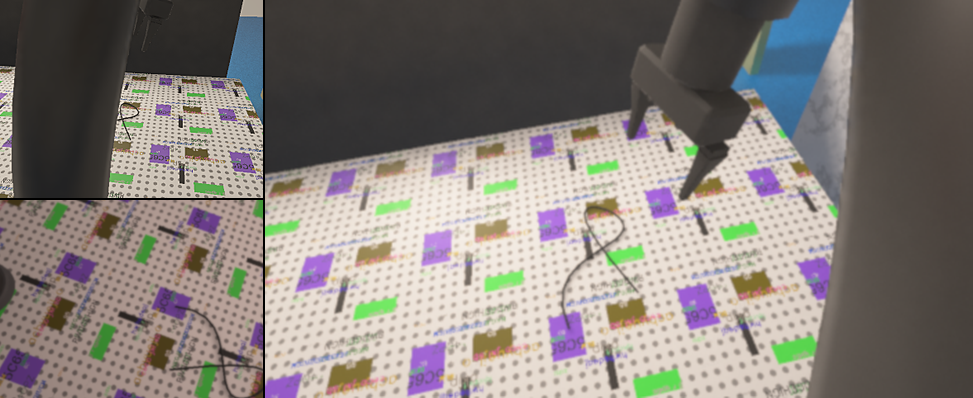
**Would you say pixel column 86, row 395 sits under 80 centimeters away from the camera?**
yes

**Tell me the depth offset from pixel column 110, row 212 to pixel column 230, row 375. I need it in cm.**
-10.7 centimeters

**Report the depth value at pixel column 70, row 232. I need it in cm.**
46.8 centimeters

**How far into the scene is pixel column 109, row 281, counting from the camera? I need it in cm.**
43.3 centimeters

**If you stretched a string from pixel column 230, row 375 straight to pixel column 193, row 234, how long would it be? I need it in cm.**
25.0 centimeters

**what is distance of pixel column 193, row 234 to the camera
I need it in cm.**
43.6 centimeters

